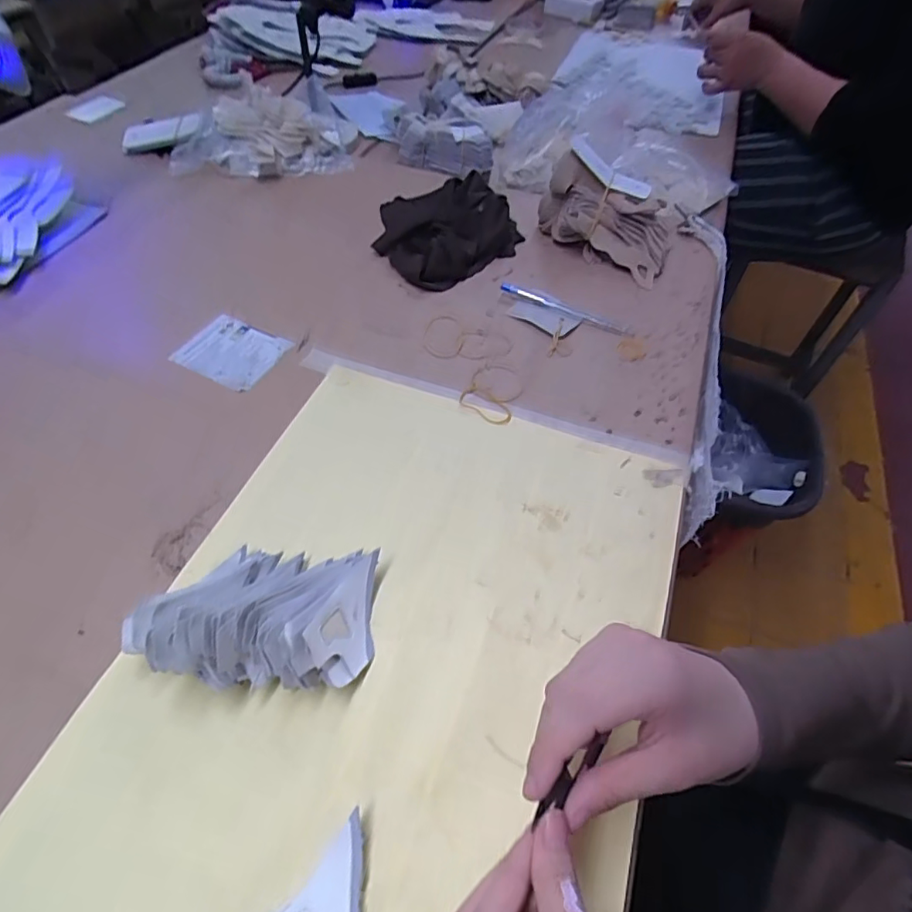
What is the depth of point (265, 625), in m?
0.31
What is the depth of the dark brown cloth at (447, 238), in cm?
60.9
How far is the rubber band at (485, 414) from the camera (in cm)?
46.9
